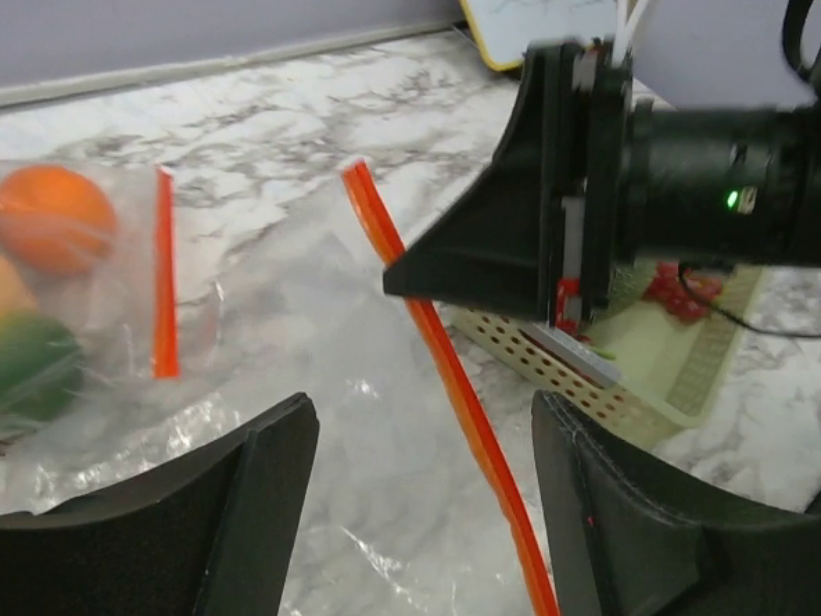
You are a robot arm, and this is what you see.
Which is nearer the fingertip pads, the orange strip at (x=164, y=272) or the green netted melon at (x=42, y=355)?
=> The green netted melon
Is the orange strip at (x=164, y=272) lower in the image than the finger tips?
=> No
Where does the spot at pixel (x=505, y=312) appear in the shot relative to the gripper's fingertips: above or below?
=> Above
